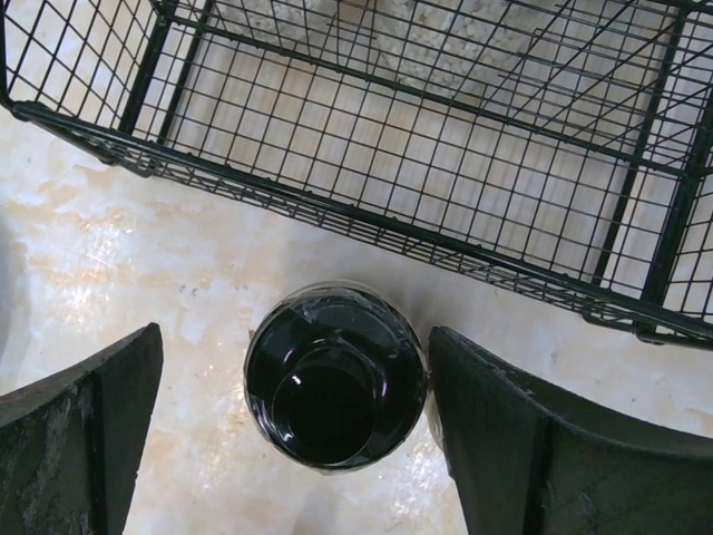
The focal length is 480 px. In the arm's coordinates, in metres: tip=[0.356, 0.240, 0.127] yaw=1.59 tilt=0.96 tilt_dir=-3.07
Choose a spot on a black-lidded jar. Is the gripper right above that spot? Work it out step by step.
Black-lidded jar: pixel (335, 377)
Spot straight below the gripper: (295, 337)
Gap right in the picture ≈ 0.013 m
Gap up in the picture ≈ -0.008 m
Picture right, in the arm's axes = (cos(yaw), sin(yaw)) = (cos(1.59), sin(1.59)) = (-0.019, 1.000)
Picture up, in the arm's axes = (-sin(yaw), cos(yaw)) = (-1.000, -0.019)
Move = gap right × picture right + gap up × picture up = 0.013 × (-0.019, 1.000) + (-0.008) × (-1.000, -0.019) = (0.008, 0.013) m
Target = tip + move = (0.356, 0.240) + (0.008, 0.013) = (0.364, 0.253) m
Length of the move = √(0.008² + 0.013²) = 0.015 m
Lined up (within 0.02 m)? 0.015 < 0.02, so yes
